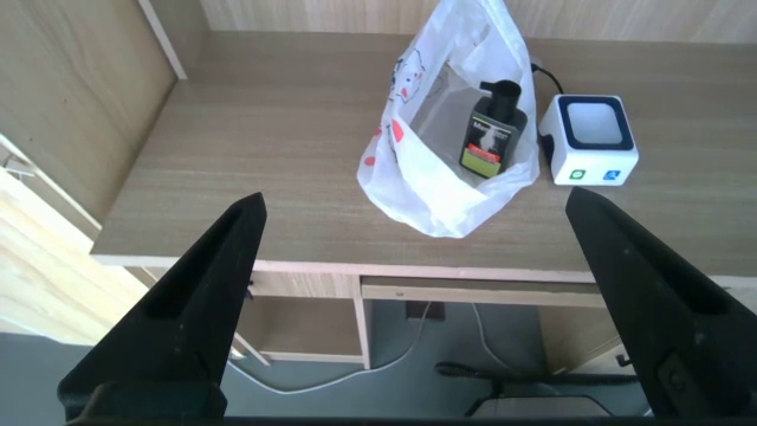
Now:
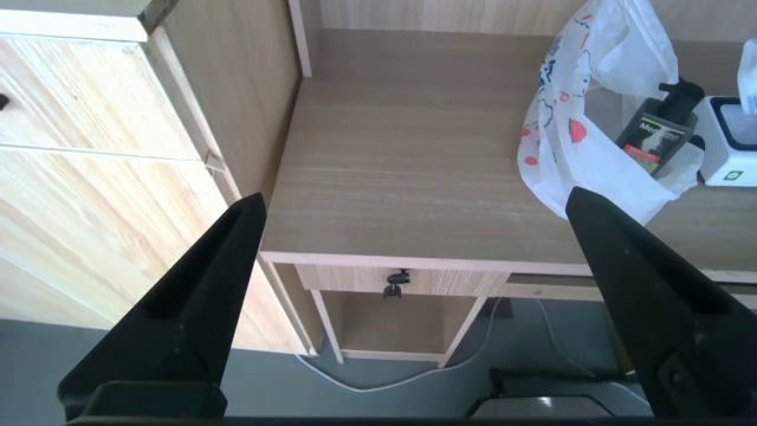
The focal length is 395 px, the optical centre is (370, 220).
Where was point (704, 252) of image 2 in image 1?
[539, 252]
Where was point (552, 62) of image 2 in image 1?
[401, 61]
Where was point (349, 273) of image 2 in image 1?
hidden
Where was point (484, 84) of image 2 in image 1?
[359, 85]
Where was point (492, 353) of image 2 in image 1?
[421, 354]
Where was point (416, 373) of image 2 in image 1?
[342, 375]
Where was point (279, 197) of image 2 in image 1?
[123, 200]
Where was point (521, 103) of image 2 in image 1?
hidden
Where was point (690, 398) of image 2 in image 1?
on the gripper
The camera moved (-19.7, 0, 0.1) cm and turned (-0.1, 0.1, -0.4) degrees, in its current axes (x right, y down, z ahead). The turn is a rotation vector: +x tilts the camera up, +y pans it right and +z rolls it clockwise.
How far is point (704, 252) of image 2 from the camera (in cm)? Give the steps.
Same point in image 1: (539, 252)
Lens distortion: too large to triangulate
Estimated depth ≈ 45.3 cm
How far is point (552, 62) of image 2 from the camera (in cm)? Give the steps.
Same point in image 1: (401, 61)
Lens distortion: small
Corrected for the turn = (401, 61) rotated by (0.1, -0.1, 0.4) degrees = (401, 60)
Disparity in x = 401 - 552 = -151 px
Pixels from centre = 401 - 370 = 31 px
Depth = (focal length * move right - pixels from centre * move ahead) / disparity = (395 * (-19.7) - 31 * 0.1) / (-151) = (-7781.5 - 3.1) / (-151) = -7784.6 / (-151) = 51.6 cm
